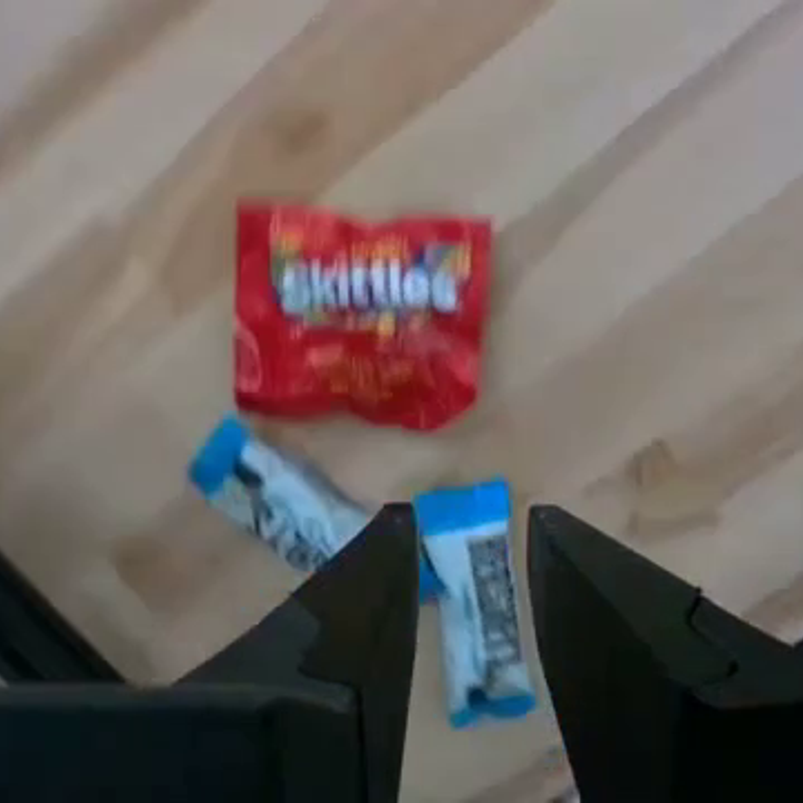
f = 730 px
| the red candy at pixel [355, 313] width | 8.2 cm |
